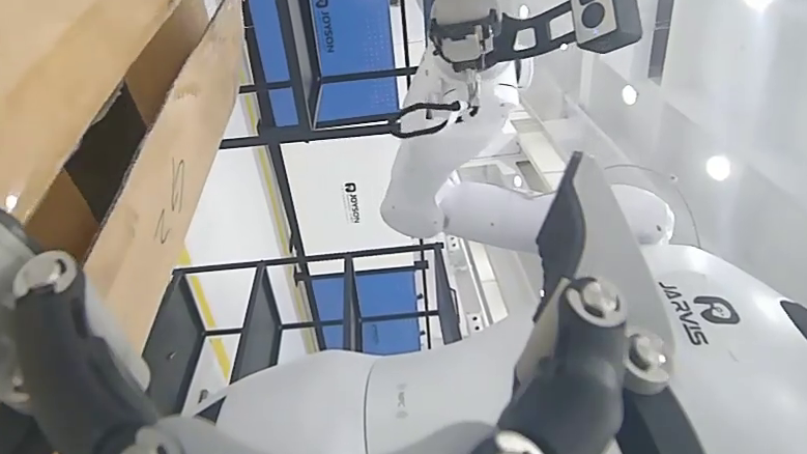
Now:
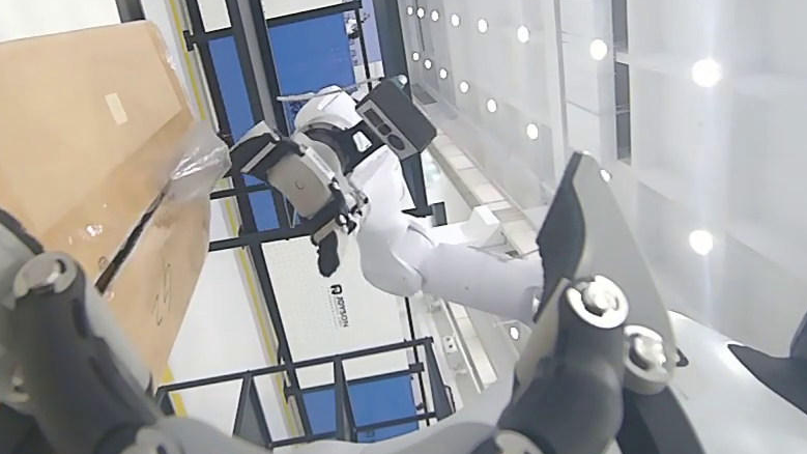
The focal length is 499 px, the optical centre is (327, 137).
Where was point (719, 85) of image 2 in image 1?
[769, 8]
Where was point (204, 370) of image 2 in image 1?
[218, 256]
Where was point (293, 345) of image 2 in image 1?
[305, 235]
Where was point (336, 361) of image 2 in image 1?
[346, 257]
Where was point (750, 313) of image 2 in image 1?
[760, 249]
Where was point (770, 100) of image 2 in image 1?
out of view
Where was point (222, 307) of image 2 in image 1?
[236, 192]
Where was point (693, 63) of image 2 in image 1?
out of view
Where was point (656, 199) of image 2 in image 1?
[680, 123]
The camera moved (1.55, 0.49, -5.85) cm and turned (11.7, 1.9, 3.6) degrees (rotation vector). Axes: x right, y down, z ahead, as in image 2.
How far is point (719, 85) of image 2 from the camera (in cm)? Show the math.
Same point in image 1: (769, 8)
Lens distortion: too large to triangulate
Depth by eye ≈ 385.0 cm
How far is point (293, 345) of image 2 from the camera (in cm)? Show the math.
Same point in image 1: (305, 235)
Lens distortion: small
With the camera's turn undone = (305, 235) rotated by (-11.7, -1.9, -3.6) degrees = (296, 349)
Disparity in y = 349 - 345 = 4 px, too small to triangulate
Depth by eye ≈ 360.1 cm
